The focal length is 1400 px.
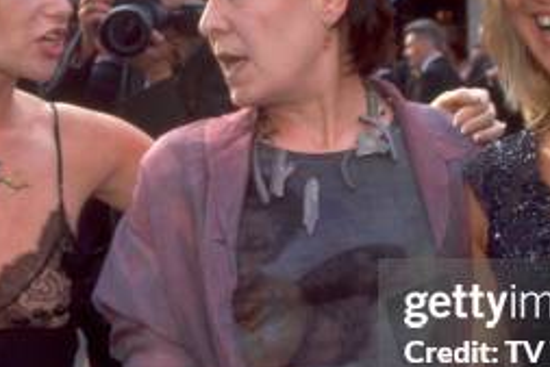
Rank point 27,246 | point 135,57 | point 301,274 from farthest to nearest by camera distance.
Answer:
point 135,57
point 27,246
point 301,274

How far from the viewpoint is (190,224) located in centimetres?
158

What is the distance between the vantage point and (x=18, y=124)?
1926mm

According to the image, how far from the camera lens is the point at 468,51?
12.0 metres

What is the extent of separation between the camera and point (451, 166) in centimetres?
164

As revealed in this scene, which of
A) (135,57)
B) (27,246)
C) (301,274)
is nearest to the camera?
(301,274)

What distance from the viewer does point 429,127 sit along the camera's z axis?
1.67m

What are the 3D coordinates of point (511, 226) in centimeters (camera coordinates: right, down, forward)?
(28, 5, 164)

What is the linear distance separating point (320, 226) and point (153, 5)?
132 centimetres

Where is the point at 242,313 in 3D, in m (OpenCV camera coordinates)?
(-0.04, 0.15, 1.56)

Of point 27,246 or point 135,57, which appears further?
point 135,57

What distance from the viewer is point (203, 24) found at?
1.58 metres

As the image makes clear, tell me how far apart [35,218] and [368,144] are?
1.68 ft

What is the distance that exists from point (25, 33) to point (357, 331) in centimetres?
60

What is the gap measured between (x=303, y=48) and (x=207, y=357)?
0.37 m

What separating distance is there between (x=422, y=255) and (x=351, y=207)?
3.9 inches

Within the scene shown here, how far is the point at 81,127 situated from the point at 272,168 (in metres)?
0.46

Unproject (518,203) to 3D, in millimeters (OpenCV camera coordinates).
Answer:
(284, 23, 1639)

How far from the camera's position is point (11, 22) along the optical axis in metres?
1.80

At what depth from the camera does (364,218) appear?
1573 mm

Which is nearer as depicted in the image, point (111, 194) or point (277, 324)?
point (277, 324)

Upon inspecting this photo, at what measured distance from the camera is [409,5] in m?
12.2
